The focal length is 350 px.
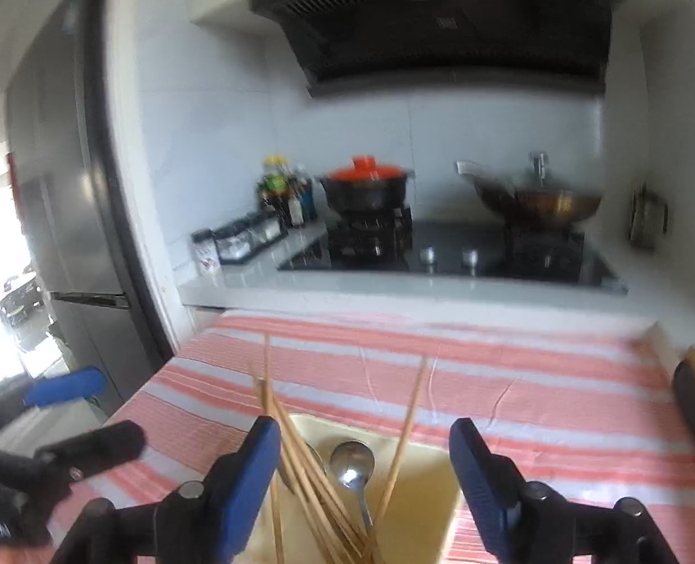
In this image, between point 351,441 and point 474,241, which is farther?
point 474,241

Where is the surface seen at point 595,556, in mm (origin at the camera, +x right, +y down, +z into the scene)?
(64, 68, 49)

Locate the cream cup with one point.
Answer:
[426, 504]

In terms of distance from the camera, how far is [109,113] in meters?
0.555

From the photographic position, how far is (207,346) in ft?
1.958

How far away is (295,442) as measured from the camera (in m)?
0.243

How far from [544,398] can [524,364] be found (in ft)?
0.249

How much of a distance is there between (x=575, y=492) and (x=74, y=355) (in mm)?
1827

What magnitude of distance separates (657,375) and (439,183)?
2.687 ft

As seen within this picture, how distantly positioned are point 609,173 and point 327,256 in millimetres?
880

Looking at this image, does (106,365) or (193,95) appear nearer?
(193,95)

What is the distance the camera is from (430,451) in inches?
8.32

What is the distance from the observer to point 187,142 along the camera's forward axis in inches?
30.17

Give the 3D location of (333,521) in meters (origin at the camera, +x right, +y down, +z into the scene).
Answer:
(-0.013, 0.180, 0.216)

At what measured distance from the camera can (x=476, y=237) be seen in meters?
0.837

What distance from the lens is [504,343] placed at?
50.1 cm

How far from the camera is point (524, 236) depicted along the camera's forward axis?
2.239 feet
